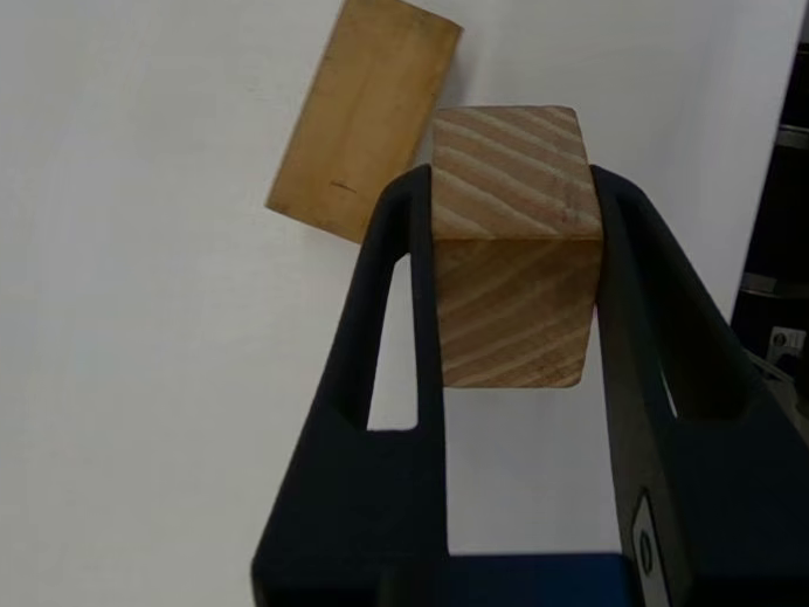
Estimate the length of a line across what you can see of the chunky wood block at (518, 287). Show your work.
True span ≈ 4.9 cm
Endpoints: (514, 107), (521, 387)
Span in the image = sqrt((521 - 514)^2 + (387 - 107)^2) = 280 px
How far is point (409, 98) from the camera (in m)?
0.190
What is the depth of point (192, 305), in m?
0.224
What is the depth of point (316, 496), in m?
0.074
